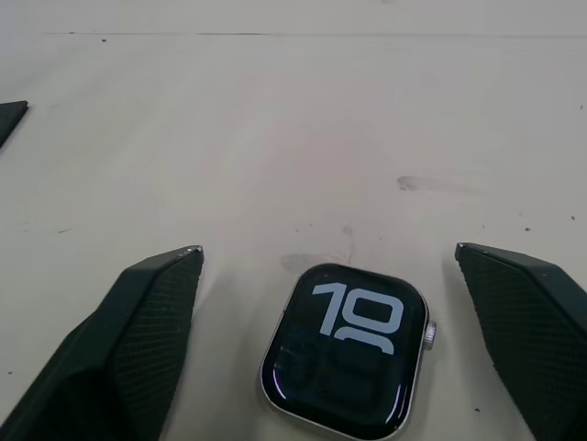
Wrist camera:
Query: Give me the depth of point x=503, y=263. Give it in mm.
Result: ~81 mm
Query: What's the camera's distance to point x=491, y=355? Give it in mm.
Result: ~89 mm
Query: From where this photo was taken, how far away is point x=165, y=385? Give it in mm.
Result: ~77 mm
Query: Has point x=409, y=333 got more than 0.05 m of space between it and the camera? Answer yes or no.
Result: Yes
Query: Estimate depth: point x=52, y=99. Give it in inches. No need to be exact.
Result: ~8 in
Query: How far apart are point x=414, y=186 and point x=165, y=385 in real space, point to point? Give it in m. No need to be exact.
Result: ~0.10 m
